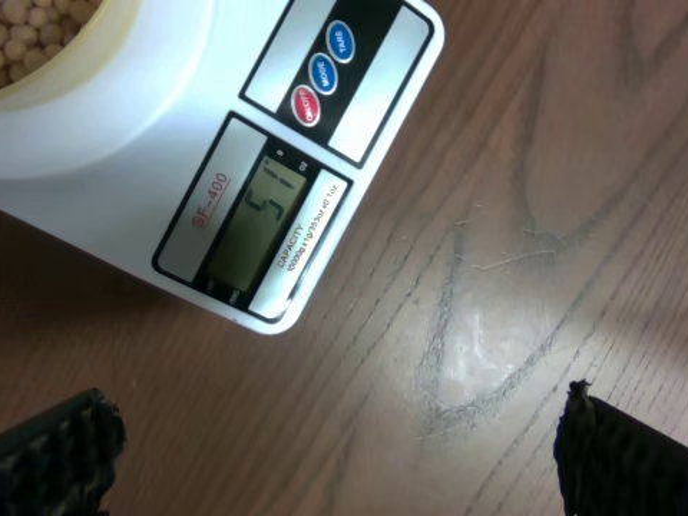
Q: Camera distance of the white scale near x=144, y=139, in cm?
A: 17.1
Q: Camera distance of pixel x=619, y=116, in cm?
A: 22.3
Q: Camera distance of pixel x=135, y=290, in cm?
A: 20.0
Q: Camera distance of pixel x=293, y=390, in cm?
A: 21.3
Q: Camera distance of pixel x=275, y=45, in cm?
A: 17.8
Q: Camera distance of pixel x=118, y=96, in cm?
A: 15.1
